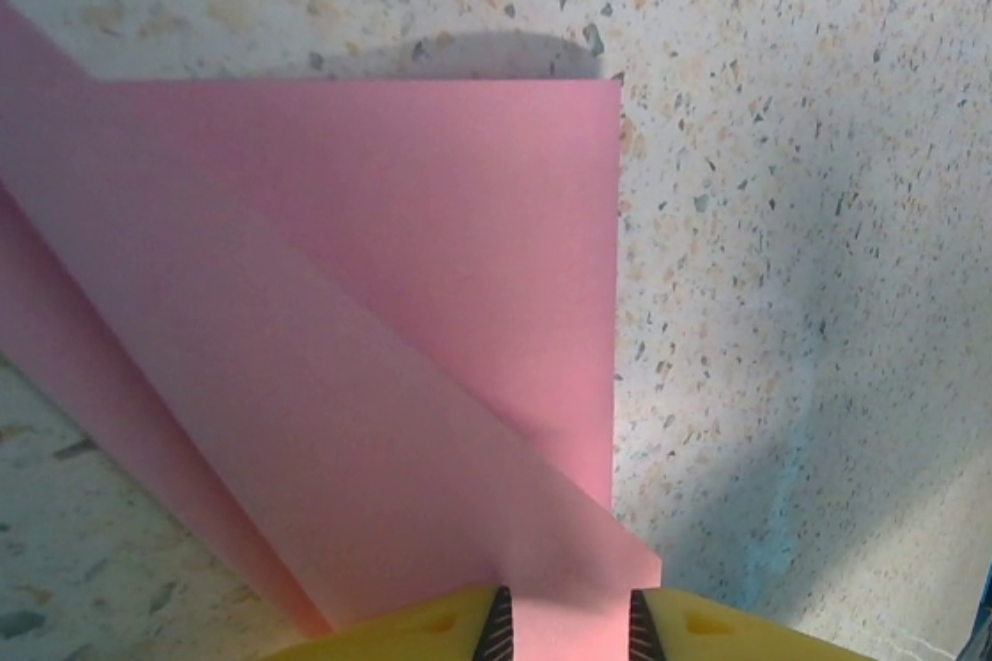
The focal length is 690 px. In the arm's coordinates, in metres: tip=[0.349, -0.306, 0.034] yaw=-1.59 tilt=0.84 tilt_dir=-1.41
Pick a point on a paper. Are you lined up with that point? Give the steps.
Paper: pixel (252, 296)
Going straight down, the gripper lands at: (469, 556)
Error right in the picture ≈ -0.026 m
Error up in the picture ≈ 0.047 m
Picture right, in the arm's axes = (cos(yaw), sin(yaw)) = (cos(-1.59), sin(-1.59)) = (-0.019, -1.000)
Picture up, in the arm's axes = (-sin(yaw), cos(yaw)) = (1.000, -0.019)
Move = error right · picture right + error up · picture up = -0.026 · (-0.019, -1.000) + 0.047 · (1.000, -0.019) = (0.047, 0.025) m
Goal = tip + move = (0.349, -0.306) + (0.047, 0.025) = (0.396, -0.281) m
Distance to move = √(0.047² + 0.025²) = 0.053 m
Lined up (within 0.02 m)? 0.053 ≥ 0.02, so no
